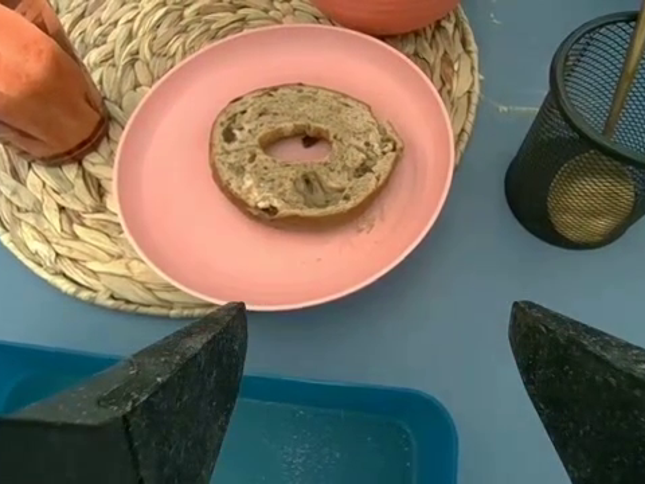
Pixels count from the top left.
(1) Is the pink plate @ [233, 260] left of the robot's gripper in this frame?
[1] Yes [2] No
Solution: [1]
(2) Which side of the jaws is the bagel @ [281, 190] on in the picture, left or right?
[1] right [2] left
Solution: [2]
